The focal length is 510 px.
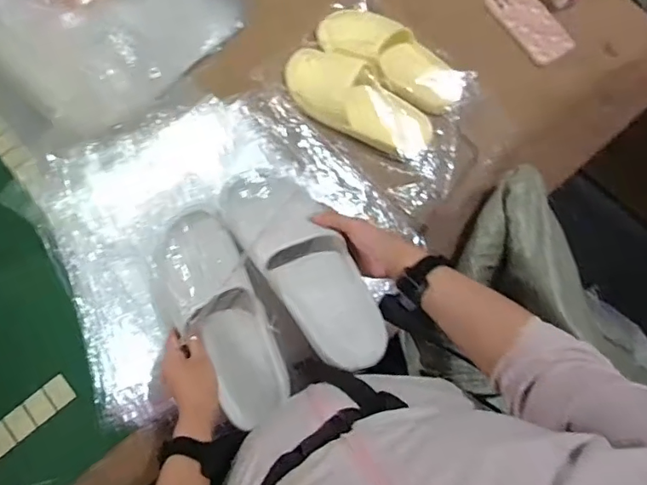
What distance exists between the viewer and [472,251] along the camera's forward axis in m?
0.749

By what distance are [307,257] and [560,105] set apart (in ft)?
1.687

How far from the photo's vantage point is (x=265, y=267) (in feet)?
1.932

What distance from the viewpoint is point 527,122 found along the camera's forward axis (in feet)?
2.810

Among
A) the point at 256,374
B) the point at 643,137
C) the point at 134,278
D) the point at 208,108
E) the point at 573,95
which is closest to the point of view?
the point at 256,374

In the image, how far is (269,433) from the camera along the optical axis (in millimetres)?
486

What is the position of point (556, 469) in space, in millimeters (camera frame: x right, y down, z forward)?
(122, 119, 280)

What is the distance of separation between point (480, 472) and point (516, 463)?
0.76 inches

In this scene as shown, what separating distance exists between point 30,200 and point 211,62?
511mm

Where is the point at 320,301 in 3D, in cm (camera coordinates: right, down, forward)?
(-0.5, 7.0, 60.6)

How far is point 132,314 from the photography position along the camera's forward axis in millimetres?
668

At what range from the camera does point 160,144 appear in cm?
74.1

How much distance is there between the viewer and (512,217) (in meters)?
0.729

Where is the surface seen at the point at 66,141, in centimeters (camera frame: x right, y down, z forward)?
(-36.9, -14.5, 70.5)

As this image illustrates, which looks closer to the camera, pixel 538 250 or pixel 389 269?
pixel 389 269

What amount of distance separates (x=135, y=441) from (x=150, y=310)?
0.168 metres

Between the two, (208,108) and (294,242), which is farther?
(208,108)

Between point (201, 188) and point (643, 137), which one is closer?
point (201, 188)

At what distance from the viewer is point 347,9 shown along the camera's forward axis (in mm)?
817

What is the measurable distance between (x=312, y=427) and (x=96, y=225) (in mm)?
420

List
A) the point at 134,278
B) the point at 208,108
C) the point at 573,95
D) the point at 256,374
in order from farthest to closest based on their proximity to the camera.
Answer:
the point at 573,95 > the point at 208,108 > the point at 134,278 > the point at 256,374

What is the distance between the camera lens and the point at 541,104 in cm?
85.3

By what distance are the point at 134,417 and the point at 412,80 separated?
0.640 m
